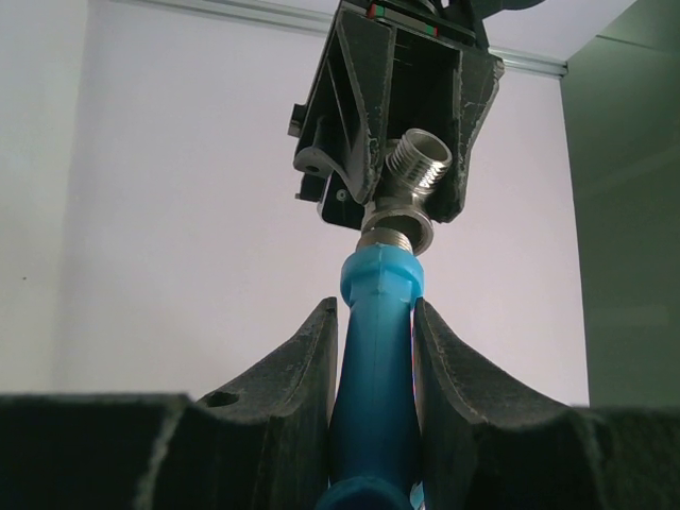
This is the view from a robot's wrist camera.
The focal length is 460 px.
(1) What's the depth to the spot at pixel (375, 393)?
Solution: about 109 millimeters
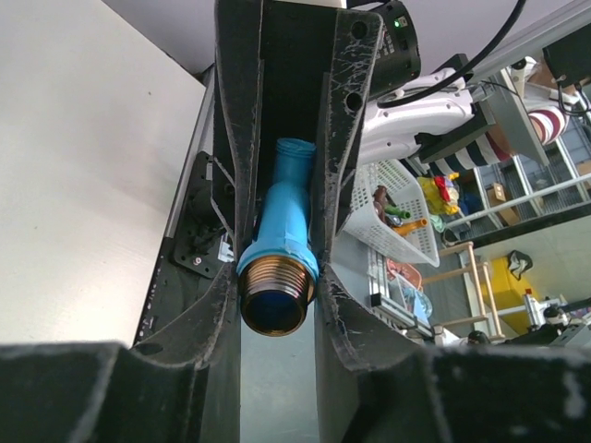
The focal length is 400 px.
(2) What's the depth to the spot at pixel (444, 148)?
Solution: about 490 millimeters
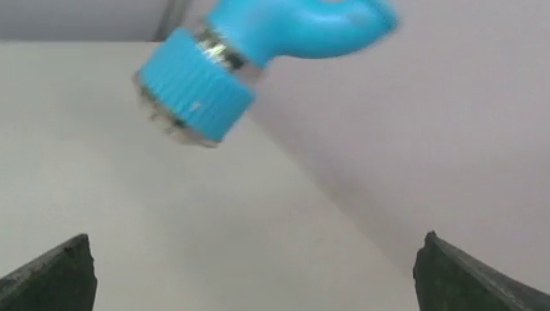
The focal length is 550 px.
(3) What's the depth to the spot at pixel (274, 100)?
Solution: about 929 millimeters
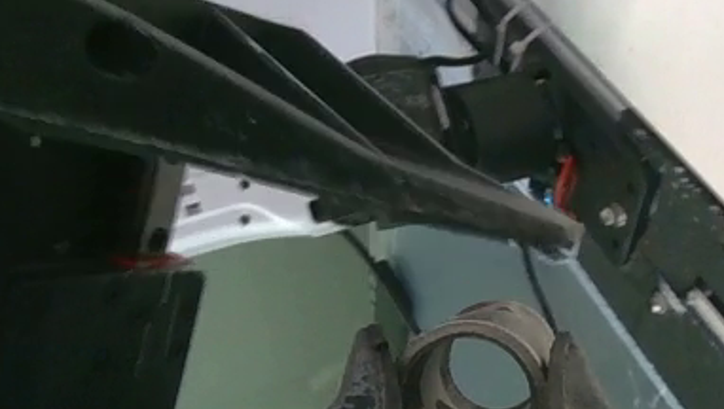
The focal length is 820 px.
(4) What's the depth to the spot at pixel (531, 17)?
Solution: about 489 millimeters
